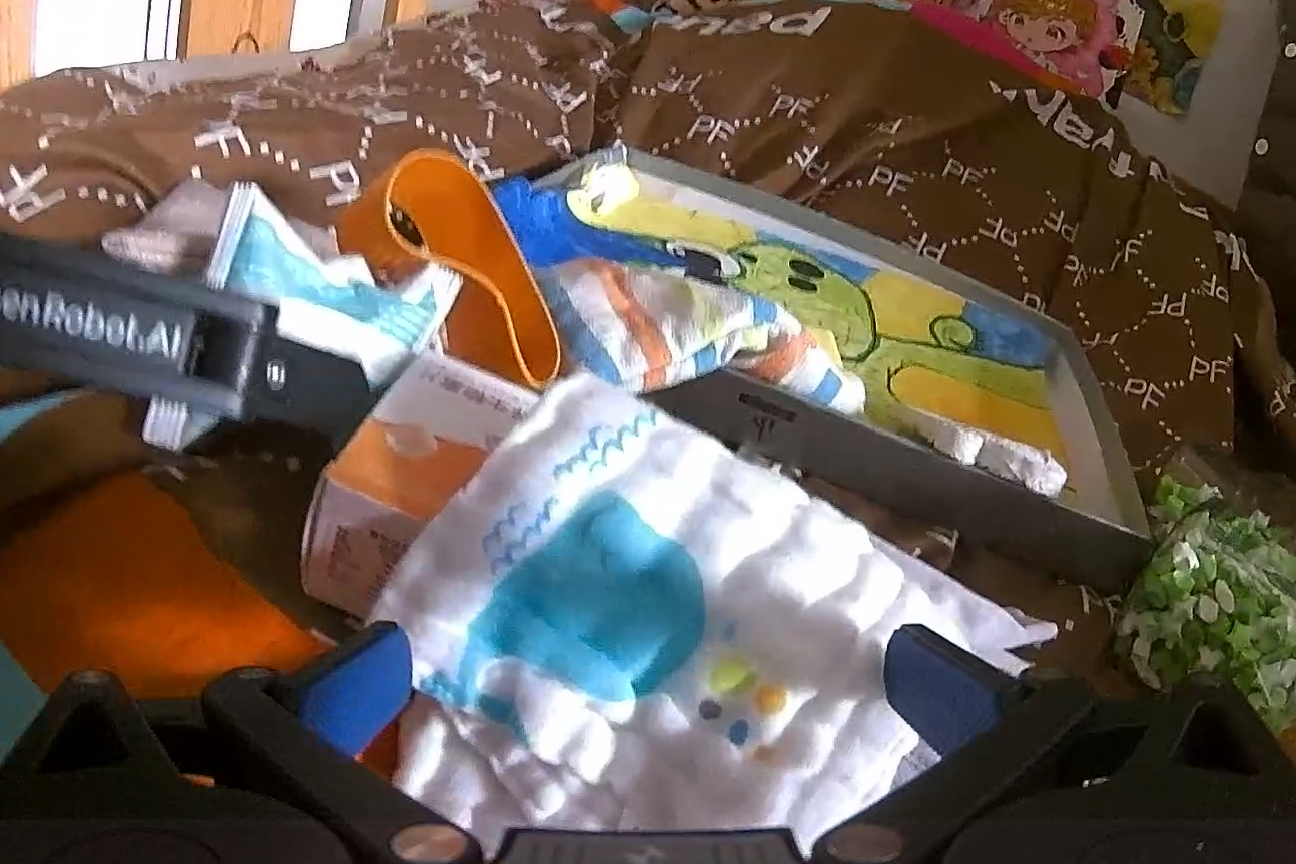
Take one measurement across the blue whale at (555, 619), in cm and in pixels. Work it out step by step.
Real size ≈ 4.1 cm
Endpoints: (501, 576), (647, 693)
Apparent size = √((647 - 501)² + (693 - 576)²) = 187 px
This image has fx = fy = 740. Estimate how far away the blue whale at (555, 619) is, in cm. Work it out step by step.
Depth = focal length · real size / apparent size = 740 · 4.1 / 187 = 16.2 cm
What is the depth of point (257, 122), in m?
0.31
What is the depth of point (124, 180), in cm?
24.7
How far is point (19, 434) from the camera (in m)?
0.16
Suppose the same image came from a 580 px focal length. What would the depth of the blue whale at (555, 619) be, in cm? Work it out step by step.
Depth = focal length · real size / apparent size = 580 · 4.1 / 187 = 12.7 cm
